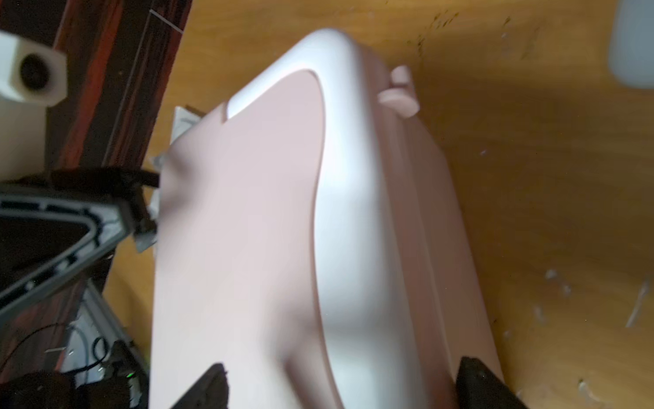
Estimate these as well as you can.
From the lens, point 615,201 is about 17 cm away.
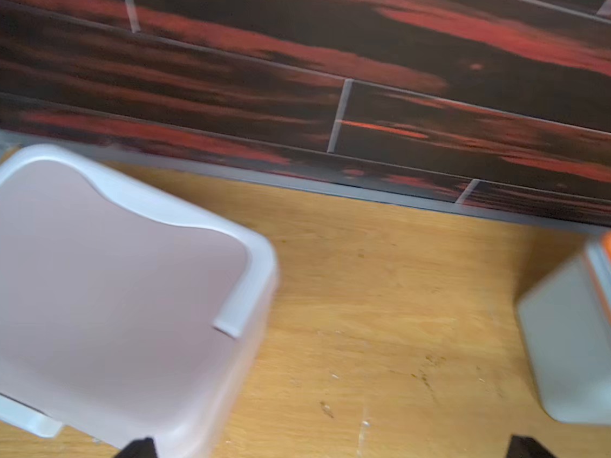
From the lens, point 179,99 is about 45 cm away.
